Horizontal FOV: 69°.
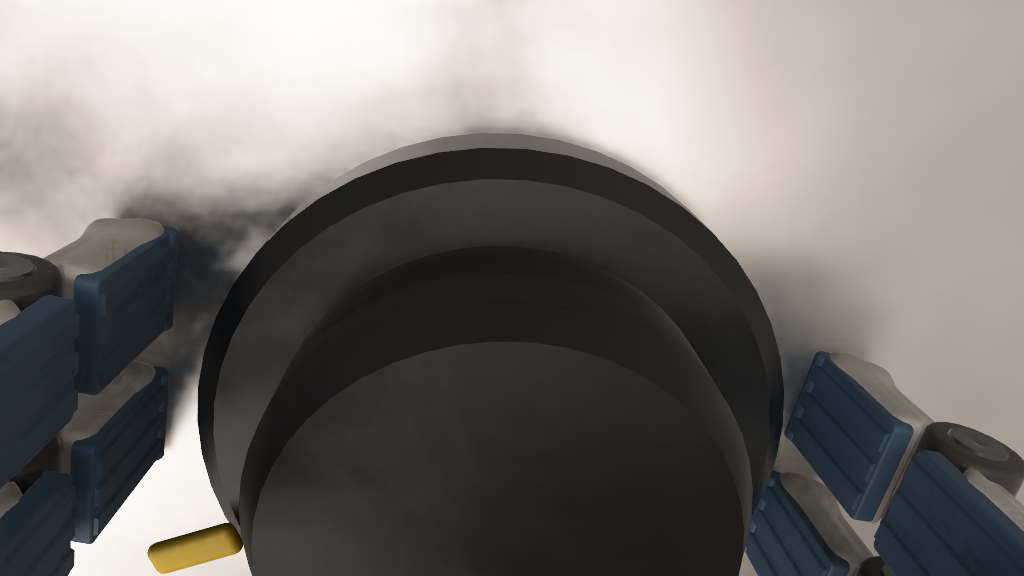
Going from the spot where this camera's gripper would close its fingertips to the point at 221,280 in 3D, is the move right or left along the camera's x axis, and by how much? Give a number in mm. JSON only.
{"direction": "left", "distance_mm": 48}

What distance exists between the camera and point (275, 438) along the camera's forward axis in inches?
3.87

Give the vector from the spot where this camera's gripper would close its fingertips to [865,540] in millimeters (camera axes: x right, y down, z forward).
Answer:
(82, 33, 16)

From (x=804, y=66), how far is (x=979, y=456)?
0.068 meters

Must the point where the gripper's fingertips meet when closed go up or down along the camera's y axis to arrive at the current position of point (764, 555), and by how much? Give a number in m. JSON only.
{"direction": "down", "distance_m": 0.032}

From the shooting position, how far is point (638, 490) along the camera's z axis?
0.318 ft

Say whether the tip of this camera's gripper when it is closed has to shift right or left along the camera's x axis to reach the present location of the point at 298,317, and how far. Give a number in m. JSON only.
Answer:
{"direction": "left", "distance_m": 0.029}

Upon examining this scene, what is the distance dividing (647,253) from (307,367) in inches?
2.14

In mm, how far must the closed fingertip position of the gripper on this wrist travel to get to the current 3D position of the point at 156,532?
75

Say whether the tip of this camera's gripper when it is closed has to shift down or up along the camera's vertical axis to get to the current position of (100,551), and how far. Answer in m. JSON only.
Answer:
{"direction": "down", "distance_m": 0.033}

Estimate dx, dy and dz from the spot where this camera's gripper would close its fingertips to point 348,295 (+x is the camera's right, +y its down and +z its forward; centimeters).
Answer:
(-2.1, -2.1, -3.1)

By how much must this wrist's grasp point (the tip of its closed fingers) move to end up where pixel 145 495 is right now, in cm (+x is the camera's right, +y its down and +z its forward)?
(-6.9, 2.0, 0.4)

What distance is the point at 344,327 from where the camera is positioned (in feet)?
0.332

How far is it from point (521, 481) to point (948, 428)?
2.93 inches

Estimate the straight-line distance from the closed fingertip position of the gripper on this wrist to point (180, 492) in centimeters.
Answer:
6.6

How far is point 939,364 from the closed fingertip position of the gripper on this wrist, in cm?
9.0

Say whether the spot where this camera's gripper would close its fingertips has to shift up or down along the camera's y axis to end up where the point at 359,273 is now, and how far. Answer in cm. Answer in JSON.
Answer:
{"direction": "up", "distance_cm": 2.4}

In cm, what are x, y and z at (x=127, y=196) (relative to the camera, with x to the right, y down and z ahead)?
(-6.7, -1.6, 12.9)

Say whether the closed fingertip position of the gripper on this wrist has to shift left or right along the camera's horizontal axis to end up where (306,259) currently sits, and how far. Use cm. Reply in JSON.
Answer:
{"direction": "left", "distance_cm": 2.7}

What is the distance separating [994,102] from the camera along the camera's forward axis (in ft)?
0.427
